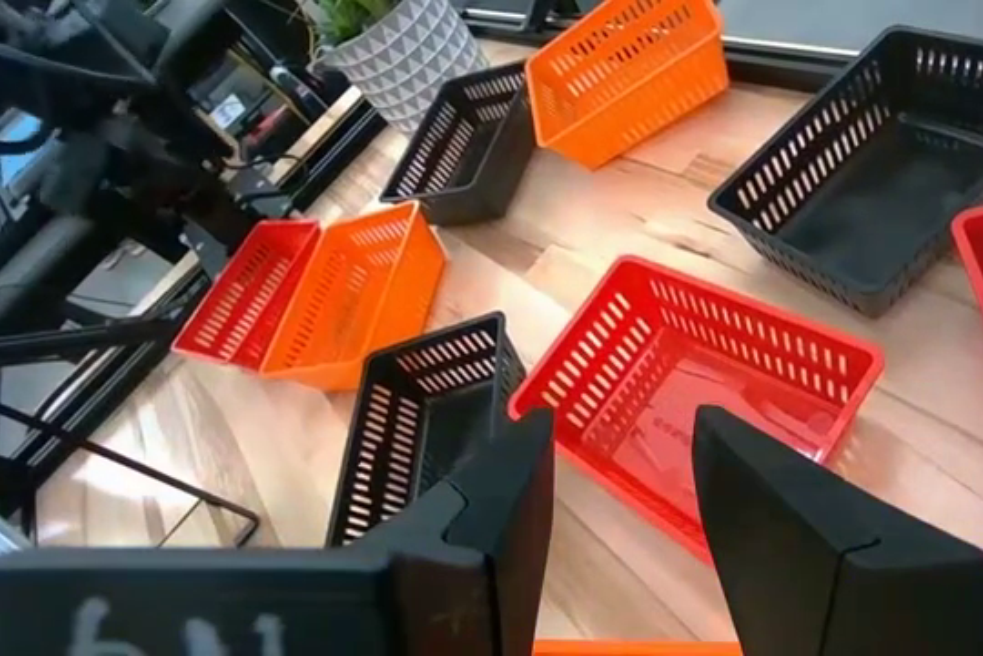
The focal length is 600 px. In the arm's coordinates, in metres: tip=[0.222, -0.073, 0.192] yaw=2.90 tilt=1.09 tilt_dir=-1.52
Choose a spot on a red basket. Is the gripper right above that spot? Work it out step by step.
Red basket: pixel (670, 345)
Where the gripper would land: (831, 633)
Gap right in the image ≈ -0.051 m
Gap up in the image ≈ 0.162 m
Image right, in the arm's axes = (cos(yaw), sin(yaw)) = (cos(2.90), sin(2.90)) = (-0.971, 0.239)
Image up, in the arm's axes = (-sin(yaw), cos(yaw)) = (-0.239, -0.971)
Move = gap right × image right + gap up × image up = -0.051 × (-0.971, 0.239) + 0.162 × (-0.239, -0.971) = (0.011, -0.169) m
Goal = tip + move = (0.222, -0.073) + (0.011, -0.169) = (0.233, -0.242) m
Length of the move = √(0.011² + (-0.169)²) = 0.169 m
Lined up (within 0.02 m)? 0.169 ≥ 0.02, so no
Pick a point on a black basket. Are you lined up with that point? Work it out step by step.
Black basket: pixel (925, 128)
Where the gripper would land: (831, 633)
Gap right in the image ≈ 0.125 m
Gap up in the image ≈ 0.267 m
Image right, in the arm's axes = (cos(yaw), sin(yaw)) = (cos(2.90), sin(2.90)) = (-0.971, 0.239)
Image up, in the arm's axes = (-sin(yaw), cos(yaw)) = (-0.239, -0.971)
Move = gap right × image right + gap up × image up = 0.125 × (-0.971, 0.239) + 0.267 × (-0.239, -0.971) = (-0.185, -0.229) m
Goal = tip + move = (0.222, -0.073) + (-0.185, -0.229) = (0.037, -0.302) m
Length of the move = √((-0.185)² + (-0.229)²) = 0.294 m
Lined up (within 0.02 m)? 0.294 ≥ 0.02, so no
